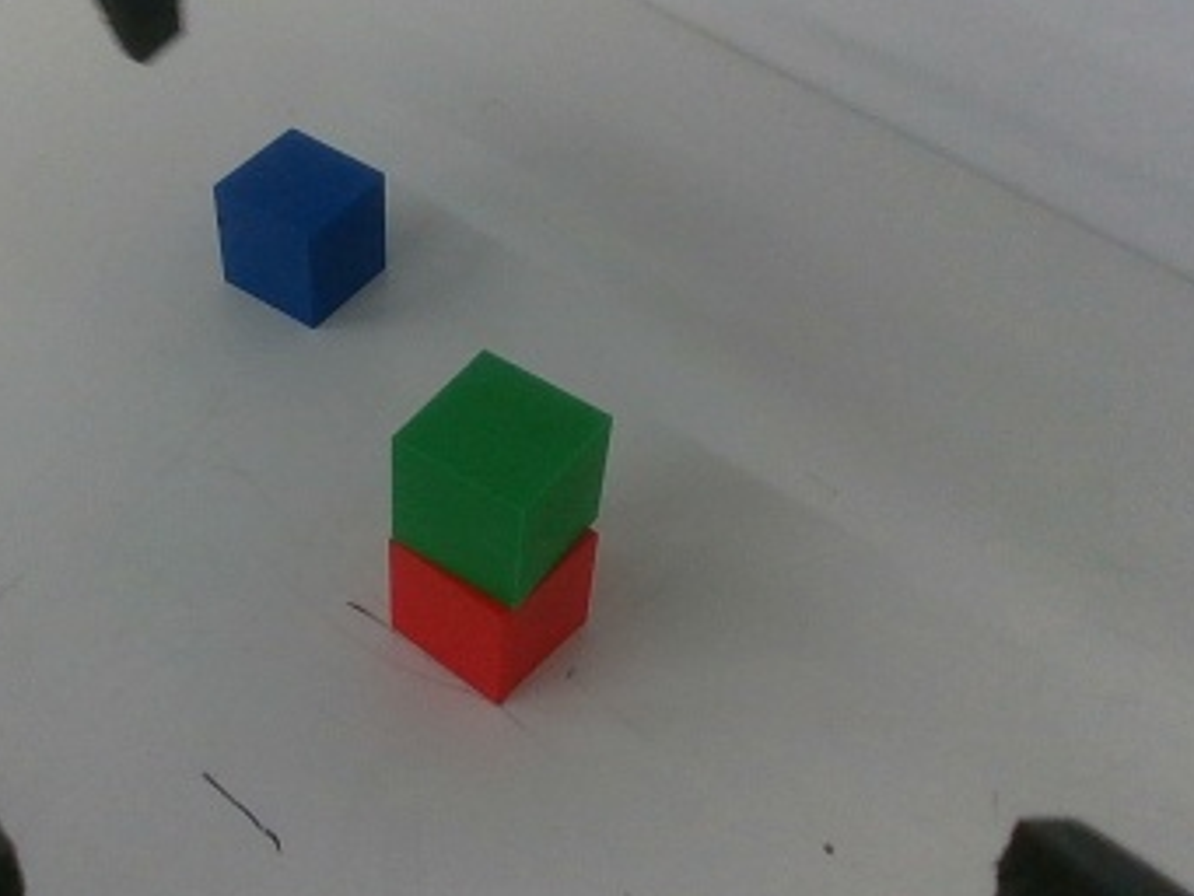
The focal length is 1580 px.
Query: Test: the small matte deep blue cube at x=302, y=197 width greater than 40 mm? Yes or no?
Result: Yes
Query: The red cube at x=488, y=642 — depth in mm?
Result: 527
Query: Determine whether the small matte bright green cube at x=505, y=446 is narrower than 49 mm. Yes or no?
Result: No
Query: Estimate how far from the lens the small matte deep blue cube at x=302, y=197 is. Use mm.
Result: 636
